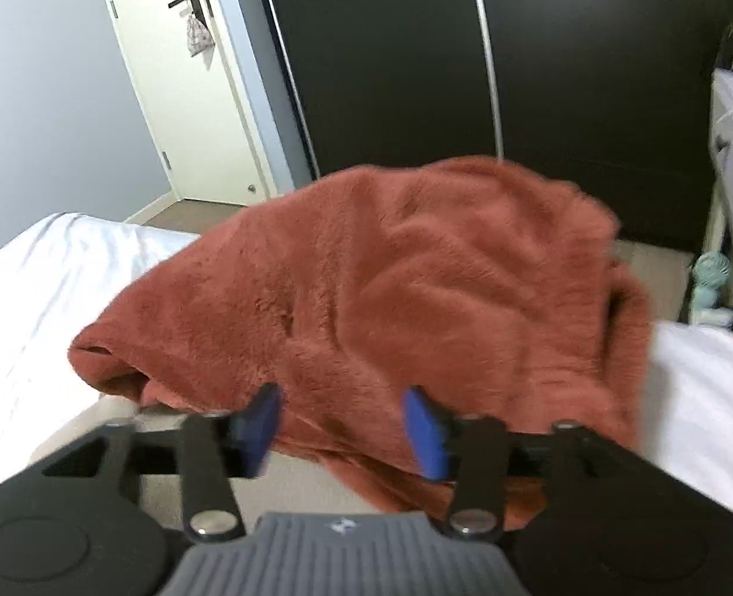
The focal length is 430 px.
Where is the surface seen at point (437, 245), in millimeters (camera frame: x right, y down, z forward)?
(36, -27, 220)

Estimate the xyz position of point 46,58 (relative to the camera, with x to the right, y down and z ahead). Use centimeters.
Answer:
(-148.7, -113.8, 140.3)

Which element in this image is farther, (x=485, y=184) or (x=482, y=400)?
(x=485, y=184)

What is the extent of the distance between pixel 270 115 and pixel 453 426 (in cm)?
167.1

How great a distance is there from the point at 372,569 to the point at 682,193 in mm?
1350

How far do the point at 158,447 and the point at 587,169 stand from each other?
1321 millimetres

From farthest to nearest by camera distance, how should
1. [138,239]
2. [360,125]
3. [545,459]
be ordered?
[360,125] > [138,239] > [545,459]

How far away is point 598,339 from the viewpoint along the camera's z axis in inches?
7.21

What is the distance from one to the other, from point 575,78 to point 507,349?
114.2cm

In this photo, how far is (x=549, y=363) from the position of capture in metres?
0.177

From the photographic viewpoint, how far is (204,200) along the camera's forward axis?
2.004 m

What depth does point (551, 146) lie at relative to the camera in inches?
45.04

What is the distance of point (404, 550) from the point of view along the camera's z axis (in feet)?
0.164

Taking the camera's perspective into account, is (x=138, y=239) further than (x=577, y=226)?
Yes

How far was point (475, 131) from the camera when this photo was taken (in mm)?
1243

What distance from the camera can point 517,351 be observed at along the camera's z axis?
0.585 feet

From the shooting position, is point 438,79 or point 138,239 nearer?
point 138,239

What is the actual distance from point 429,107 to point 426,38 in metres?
0.225

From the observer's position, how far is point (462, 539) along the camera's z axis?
0.176 feet

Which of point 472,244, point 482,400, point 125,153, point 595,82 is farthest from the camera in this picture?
point 125,153

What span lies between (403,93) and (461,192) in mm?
1184

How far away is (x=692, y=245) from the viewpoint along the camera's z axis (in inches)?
41.19

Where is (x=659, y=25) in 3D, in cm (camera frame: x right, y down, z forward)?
(76.2, -69.6, 76.3)
